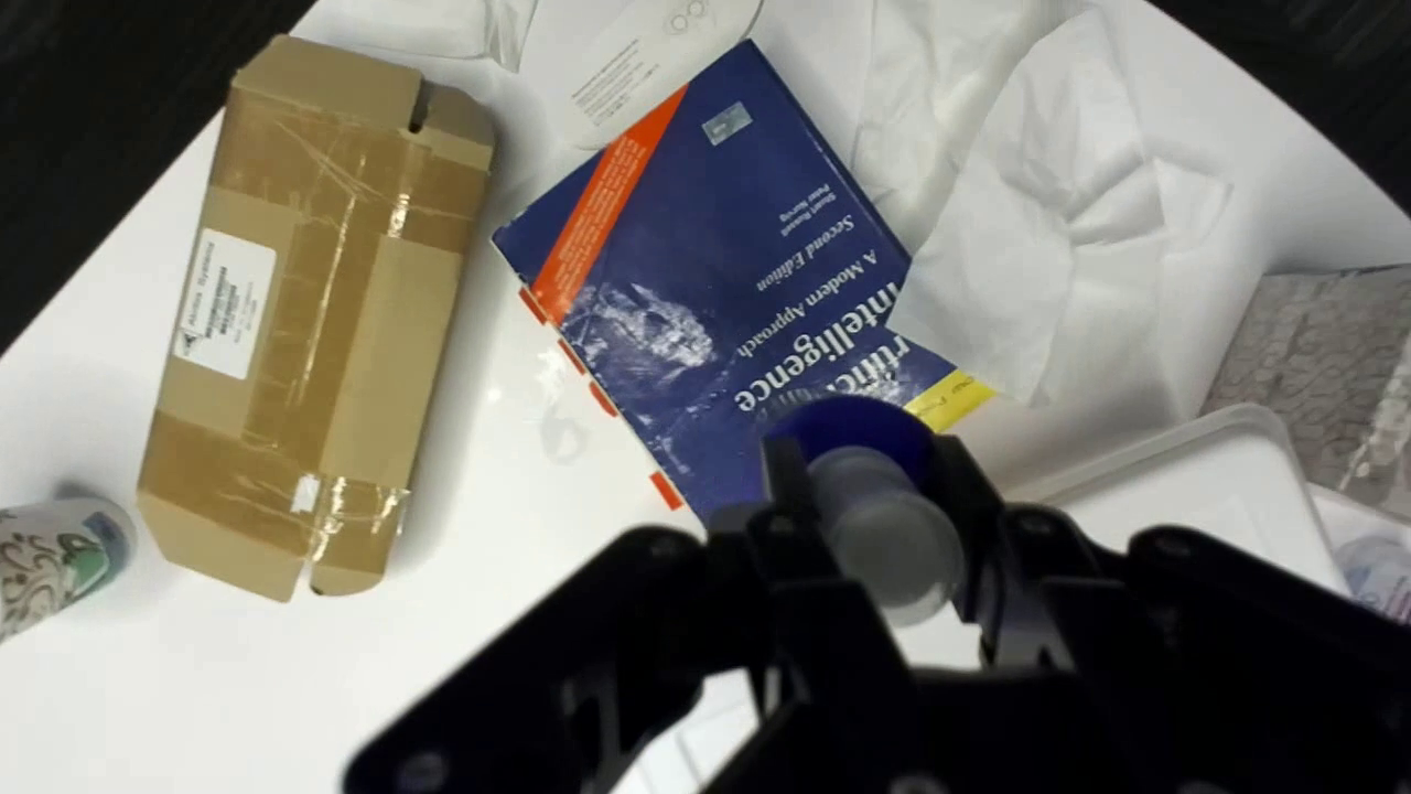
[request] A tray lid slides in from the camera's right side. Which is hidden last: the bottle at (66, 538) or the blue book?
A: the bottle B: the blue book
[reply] A: the bottle
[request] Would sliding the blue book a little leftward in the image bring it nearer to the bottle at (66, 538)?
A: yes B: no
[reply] A: yes
